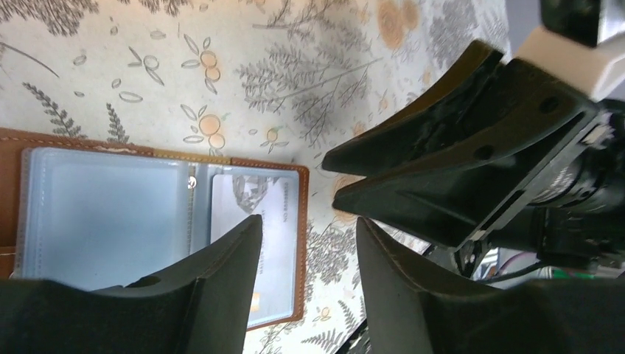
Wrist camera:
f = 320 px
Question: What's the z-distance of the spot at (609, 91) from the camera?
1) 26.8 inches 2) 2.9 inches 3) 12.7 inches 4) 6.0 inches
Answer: 4

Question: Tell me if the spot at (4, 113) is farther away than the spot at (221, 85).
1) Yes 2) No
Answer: 2

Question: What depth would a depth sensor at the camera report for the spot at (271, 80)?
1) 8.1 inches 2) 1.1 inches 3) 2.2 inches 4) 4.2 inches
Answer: 1

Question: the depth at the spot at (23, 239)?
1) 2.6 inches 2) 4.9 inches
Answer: 2

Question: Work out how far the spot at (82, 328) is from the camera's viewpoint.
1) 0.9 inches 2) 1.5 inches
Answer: 2

